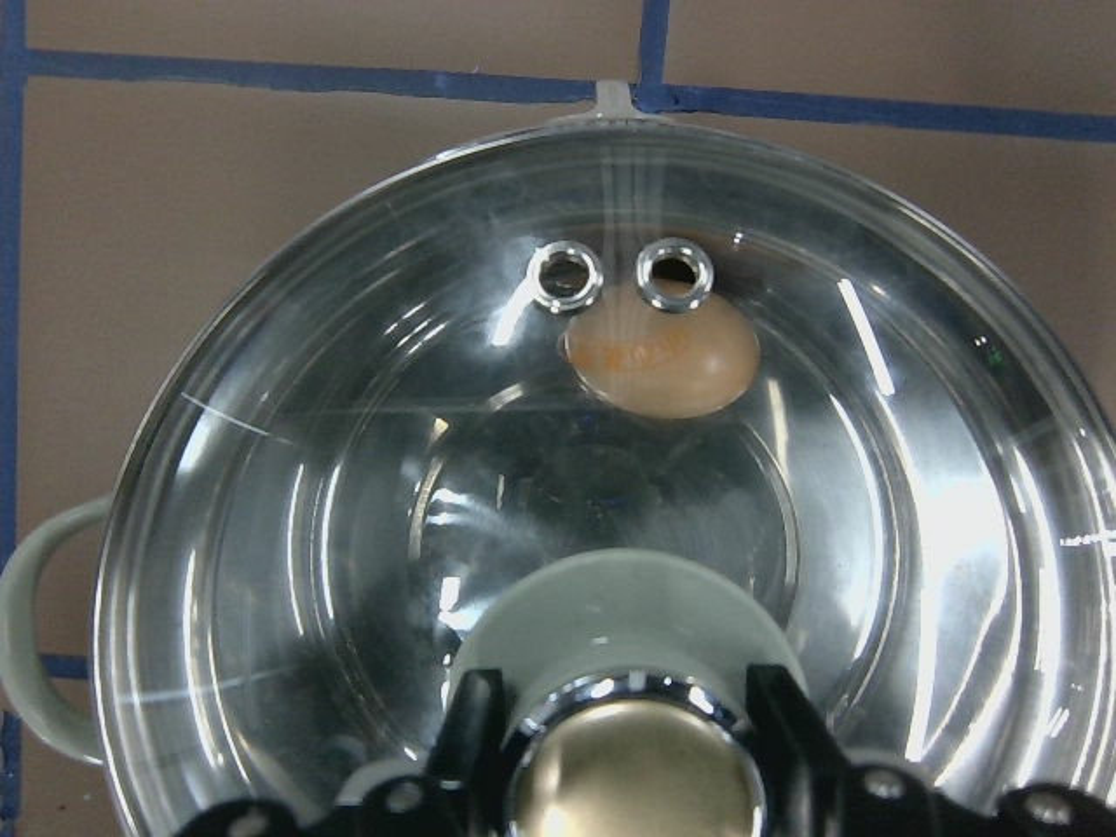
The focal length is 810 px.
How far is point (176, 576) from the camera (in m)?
0.195
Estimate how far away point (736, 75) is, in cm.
30.3
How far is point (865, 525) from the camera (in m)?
0.239
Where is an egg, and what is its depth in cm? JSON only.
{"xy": [660, 365], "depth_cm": 23.4}
